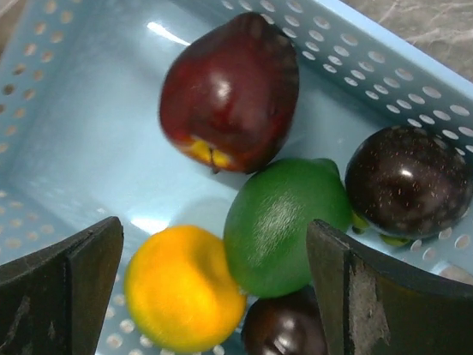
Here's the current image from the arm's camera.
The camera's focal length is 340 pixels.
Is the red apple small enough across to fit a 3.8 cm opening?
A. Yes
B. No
B. No
